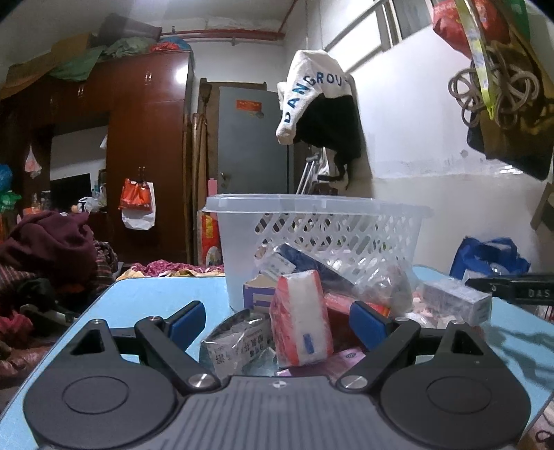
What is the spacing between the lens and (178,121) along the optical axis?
6.818 feet

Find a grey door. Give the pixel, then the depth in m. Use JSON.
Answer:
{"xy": [253, 138], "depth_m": 2.599}

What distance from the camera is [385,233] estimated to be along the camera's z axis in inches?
11.16

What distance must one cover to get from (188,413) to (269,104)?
2967 millimetres

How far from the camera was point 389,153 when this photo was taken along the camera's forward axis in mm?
1108

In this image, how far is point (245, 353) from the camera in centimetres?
17.6

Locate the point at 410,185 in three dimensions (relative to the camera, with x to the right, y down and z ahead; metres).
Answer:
(0.580, -0.264, 0.986)

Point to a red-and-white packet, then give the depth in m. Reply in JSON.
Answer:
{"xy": [301, 318], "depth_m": 0.142}

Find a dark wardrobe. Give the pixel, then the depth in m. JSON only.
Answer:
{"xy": [138, 145], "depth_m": 2.029}

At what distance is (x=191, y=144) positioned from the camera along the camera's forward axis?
2.447 metres

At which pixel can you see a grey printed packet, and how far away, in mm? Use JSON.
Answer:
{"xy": [239, 342], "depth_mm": 173}

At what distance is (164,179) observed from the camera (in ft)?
7.098

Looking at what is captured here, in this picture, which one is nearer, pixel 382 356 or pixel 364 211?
pixel 382 356

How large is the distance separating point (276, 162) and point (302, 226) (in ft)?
8.631

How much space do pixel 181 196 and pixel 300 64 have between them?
1572mm

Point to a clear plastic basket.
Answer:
(311,204)

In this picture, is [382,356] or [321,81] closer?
[382,356]

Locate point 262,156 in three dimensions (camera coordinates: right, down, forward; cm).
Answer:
(-15.0, -96.2, 267.2)

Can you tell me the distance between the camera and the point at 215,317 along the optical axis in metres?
0.273

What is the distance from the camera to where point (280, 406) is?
0.171 feet

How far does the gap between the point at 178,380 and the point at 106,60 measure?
3.089 m

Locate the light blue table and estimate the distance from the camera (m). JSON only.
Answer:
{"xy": [155, 294], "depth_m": 0.328}

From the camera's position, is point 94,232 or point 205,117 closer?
point 94,232
